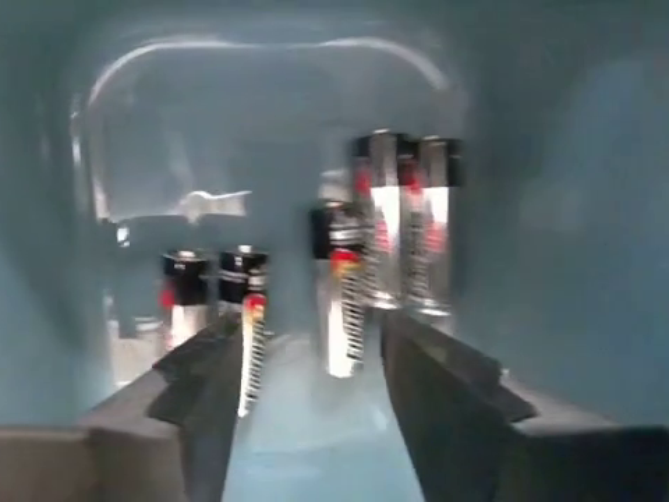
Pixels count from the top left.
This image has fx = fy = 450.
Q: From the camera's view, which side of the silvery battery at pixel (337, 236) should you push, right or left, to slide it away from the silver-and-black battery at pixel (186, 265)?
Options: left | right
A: left
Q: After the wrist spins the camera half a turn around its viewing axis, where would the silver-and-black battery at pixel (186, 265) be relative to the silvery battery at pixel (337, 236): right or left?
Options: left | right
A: right
